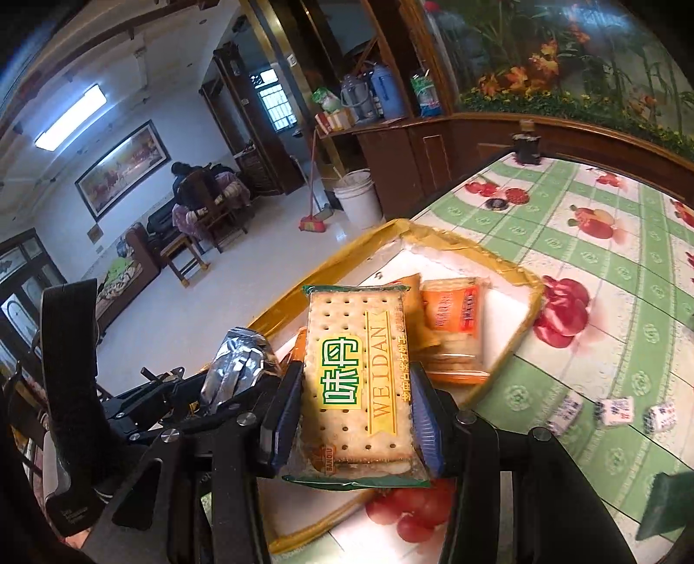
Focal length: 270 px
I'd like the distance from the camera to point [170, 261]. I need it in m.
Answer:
2.52 m
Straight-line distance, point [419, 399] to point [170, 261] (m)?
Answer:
3.26 m
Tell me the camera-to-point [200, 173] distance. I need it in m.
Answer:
2.34 m
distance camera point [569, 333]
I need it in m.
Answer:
0.17 m
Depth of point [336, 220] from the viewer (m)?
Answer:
2.28 m
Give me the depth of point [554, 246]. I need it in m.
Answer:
0.24 m
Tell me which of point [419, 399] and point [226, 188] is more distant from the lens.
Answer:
point [226, 188]
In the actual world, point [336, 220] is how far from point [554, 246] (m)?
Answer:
2.17 m
